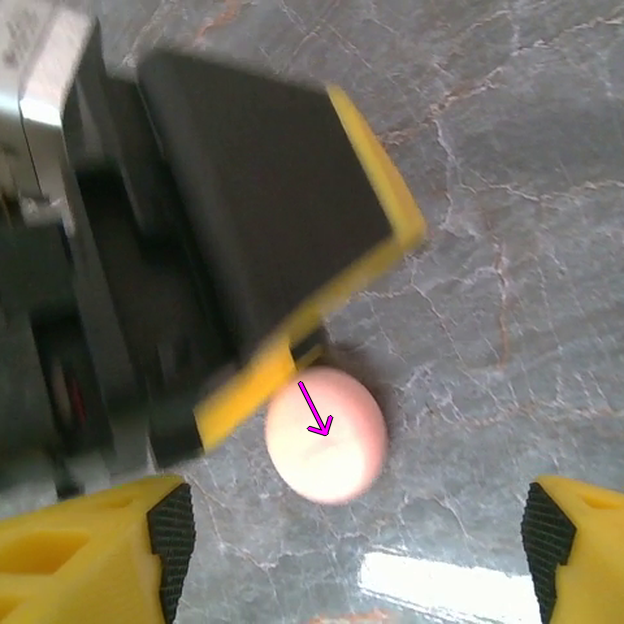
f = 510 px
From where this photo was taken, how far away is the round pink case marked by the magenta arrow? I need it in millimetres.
Roughly 182 mm from the viewpoint.
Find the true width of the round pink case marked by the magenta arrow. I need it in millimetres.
Somewhere near 49 mm.
